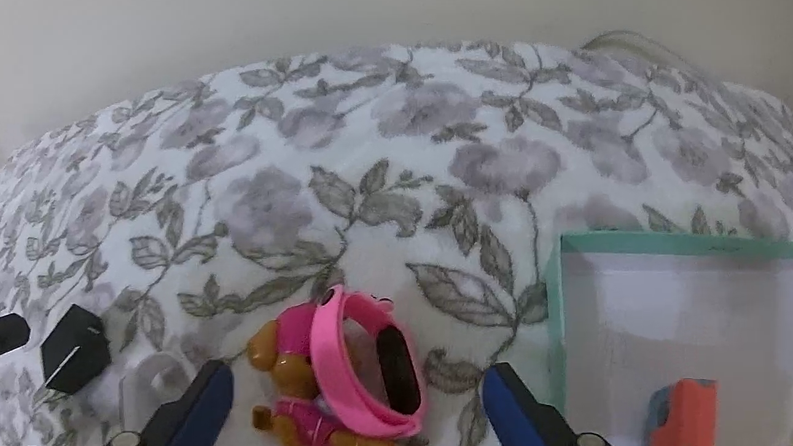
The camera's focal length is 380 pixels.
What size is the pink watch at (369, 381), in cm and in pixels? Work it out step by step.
Actual size ≈ 6.3 cm
Endpoints: (341, 286), (387, 438)
Size in pixels = √((387 − 341)² + (438 − 286)²) = 159 px
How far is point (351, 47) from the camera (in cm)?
31.9
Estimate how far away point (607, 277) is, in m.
0.161
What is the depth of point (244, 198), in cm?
24.6
